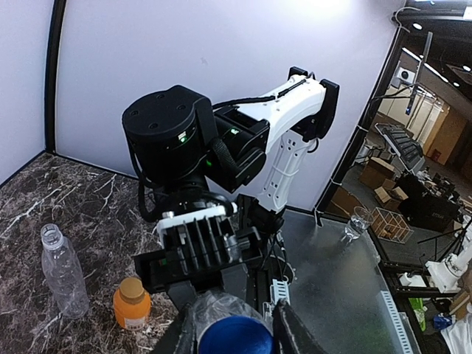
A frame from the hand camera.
How far must I translate sideways so my jaws align with the orange bottle at pixel <131, 300>? Use inches. Format: JSON Use signs: + is right. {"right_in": -5.9}
Estimate the camera's range to the orange bottle at pixel <131, 300>. Use inches. Format: JSON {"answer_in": 12.9}
Determine whether the blue cap at pixel <237, 335> is within 0.9 inches of the end-effector fingertips. Format: JSON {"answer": true}
